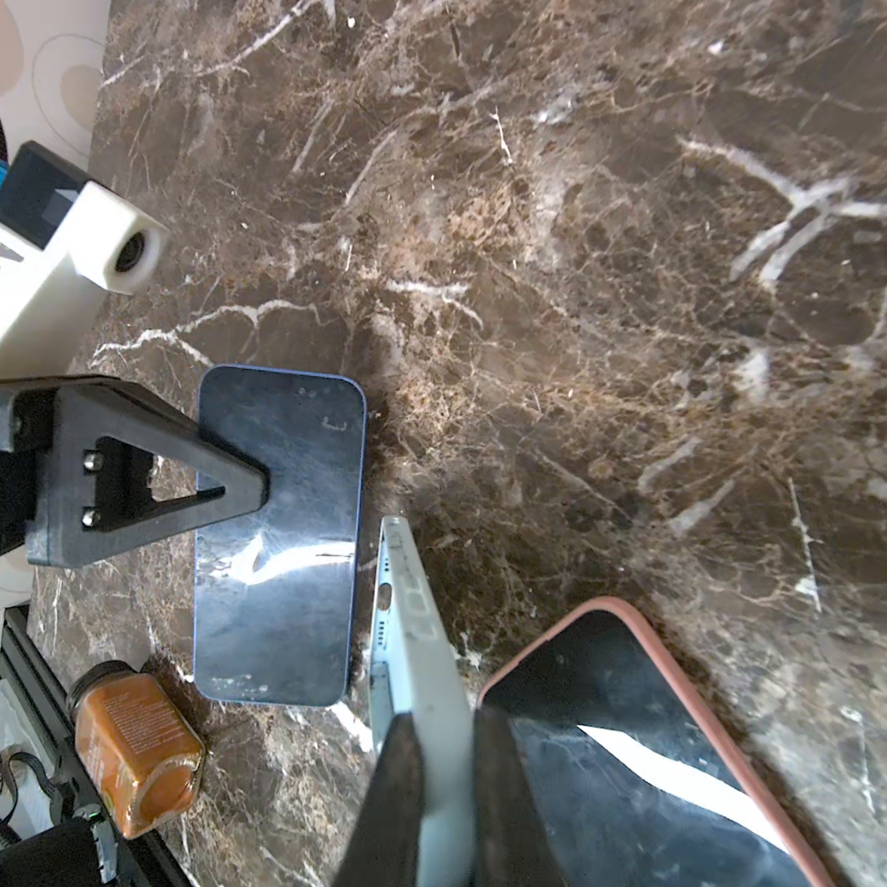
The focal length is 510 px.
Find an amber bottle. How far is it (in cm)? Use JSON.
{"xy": [138, 753], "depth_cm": 29.2}
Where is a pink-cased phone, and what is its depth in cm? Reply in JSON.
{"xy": [651, 753], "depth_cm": 15.4}
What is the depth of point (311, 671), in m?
0.234
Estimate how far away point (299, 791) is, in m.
0.262
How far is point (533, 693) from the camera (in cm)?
17.8
